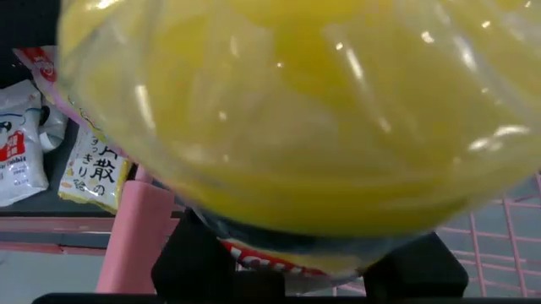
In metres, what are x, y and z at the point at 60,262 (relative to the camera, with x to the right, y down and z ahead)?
(-0.759, 0.400, 1.016)

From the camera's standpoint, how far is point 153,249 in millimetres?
146

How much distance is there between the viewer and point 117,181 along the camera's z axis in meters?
0.419

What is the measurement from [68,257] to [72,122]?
0.743 metres

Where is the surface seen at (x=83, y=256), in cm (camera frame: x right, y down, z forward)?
(-65.5, 36.7, 98.3)

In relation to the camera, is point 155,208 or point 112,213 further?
point 112,213

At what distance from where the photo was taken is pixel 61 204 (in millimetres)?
460

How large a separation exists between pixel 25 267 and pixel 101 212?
988 mm

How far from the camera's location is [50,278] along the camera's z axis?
1012mm

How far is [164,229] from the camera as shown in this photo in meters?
0.155

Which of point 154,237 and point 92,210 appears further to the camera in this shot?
point 92,210

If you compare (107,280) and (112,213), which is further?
(112,213)

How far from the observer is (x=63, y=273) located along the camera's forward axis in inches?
39.32

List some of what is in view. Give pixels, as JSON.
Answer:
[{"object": "yellow lid", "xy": [296, 110]}]

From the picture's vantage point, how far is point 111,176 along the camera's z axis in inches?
16.61

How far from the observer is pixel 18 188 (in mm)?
484

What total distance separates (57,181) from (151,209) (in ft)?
1.487

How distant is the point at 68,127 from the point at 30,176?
10.5 cm
